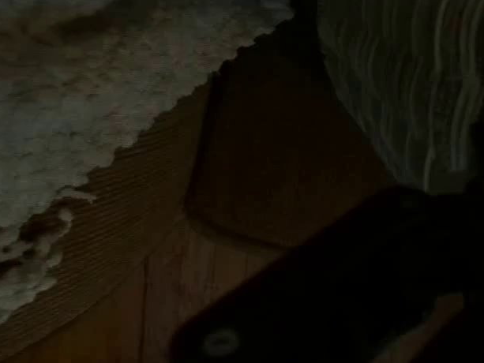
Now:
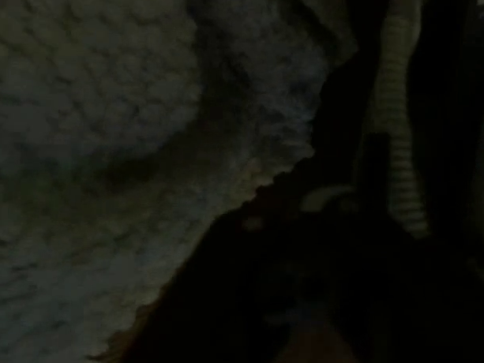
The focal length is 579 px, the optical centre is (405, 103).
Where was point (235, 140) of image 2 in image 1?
[203, 0]
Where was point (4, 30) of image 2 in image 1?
out of view
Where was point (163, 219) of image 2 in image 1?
[116, 69]
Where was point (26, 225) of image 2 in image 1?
out of view
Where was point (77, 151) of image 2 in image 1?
[11, 4]
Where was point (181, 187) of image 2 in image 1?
[135, 41]
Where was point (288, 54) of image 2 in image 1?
out of view
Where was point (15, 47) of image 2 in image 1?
out of view
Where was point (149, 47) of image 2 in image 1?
out of view
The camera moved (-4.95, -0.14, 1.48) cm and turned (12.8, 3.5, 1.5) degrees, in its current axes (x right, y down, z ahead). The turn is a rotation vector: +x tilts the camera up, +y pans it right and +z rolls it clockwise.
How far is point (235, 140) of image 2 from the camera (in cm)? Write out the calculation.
Same point in image 1: (203, 0)
Lens distortion: small
Without the rotation = (203, 0) rotated by (-12.8, -3.5, -1.5) degrees = (164, 135)
Shift in x = 164 - 235 = -71 px
Pixels from centre = 164 - 405 = -241 px
Depth = (focal length × move right - pixels from centre × move ahead) / shift = (579 × (-4.95) - (-241) × 1.48) / (-71) = (-2866.05 - (-356.68)) / (-71) = -2509.37 / (-71) = 35.3 cm
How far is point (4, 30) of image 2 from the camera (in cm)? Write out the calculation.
Same point in image 1: out of view, so can't triangulate
Depth ≈ 15.4 cm
